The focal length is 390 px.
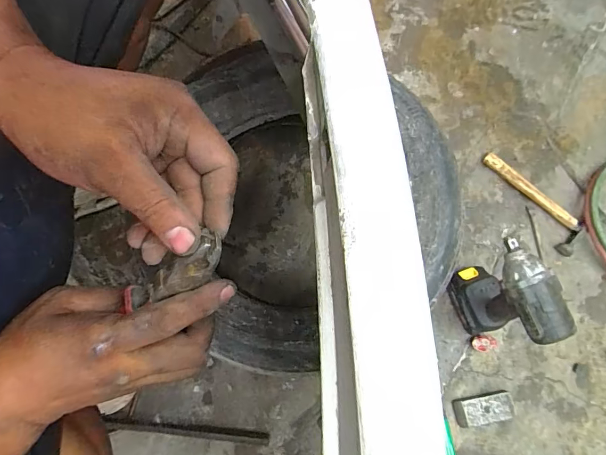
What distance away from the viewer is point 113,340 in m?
0.25

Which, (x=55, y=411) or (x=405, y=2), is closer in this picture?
(x=55, y=411)

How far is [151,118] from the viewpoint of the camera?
0.21 m

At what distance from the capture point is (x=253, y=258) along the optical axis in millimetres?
755

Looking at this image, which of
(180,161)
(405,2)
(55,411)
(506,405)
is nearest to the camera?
(180,161)

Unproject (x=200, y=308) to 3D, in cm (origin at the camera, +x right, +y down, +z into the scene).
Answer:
(-6.8, 5.4, 26.0)

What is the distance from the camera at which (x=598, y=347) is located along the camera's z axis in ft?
2.34

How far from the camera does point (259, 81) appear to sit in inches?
27.35

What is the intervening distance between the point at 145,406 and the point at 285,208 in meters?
0.44

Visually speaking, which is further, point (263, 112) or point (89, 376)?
point (263, 112)

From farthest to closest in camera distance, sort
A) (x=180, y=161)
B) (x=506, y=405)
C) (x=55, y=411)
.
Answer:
(x=506, y=405), (x=55, y=411), (x=180, y=161)

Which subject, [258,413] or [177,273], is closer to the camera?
[177,273]

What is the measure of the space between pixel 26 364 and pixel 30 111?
161mm

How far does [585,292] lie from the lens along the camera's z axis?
74.2cm

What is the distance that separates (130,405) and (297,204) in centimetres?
46.7

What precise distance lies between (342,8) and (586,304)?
778 millimetres

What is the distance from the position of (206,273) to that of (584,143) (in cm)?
87.9

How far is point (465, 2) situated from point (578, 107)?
1.124 ft

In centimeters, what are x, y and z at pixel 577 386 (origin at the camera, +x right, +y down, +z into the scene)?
(49.2, 28.5, 69.8)

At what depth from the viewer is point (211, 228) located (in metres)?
0.24

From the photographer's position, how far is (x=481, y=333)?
2.314 feet

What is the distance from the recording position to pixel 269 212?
77.2 centimetres

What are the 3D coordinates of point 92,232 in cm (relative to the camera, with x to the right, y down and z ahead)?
(-40.4, 0.9, 74.9)
